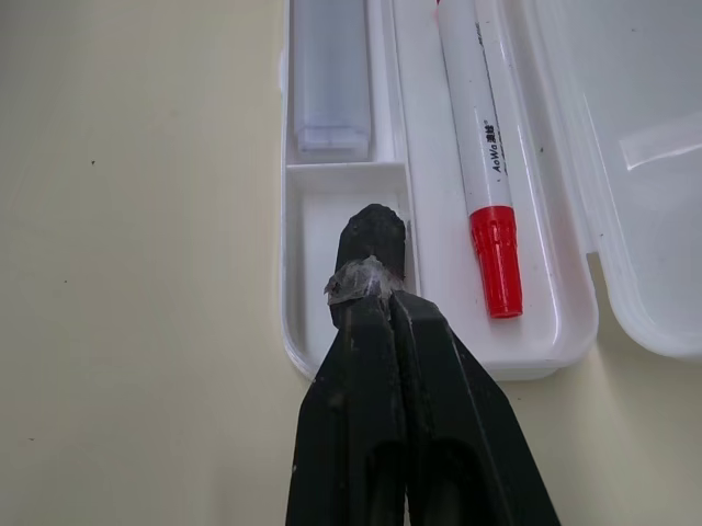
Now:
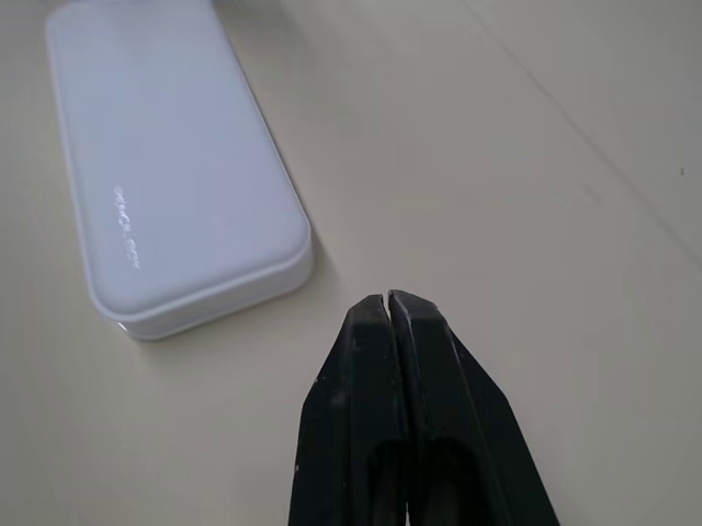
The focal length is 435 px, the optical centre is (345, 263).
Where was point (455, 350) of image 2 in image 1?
on the gripper
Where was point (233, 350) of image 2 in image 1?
hidden
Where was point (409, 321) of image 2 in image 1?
on the gripper
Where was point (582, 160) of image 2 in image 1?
out of view
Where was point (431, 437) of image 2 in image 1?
on the gripper
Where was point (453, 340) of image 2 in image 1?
on the gripper
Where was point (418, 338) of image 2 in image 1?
on the gripper
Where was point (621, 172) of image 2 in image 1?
out of view
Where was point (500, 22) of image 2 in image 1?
out of view
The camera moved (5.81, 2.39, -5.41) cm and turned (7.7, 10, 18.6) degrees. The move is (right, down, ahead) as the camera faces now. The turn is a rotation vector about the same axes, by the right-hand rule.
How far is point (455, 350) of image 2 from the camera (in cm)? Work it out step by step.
Same point in image 1: it moves with the camera, so can't triangulate
Depth ≈ 7.0 cm
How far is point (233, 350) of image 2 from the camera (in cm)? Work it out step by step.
Same point in image 1: hidden, so can't triangulate
Depth ≈ 17.0 cm
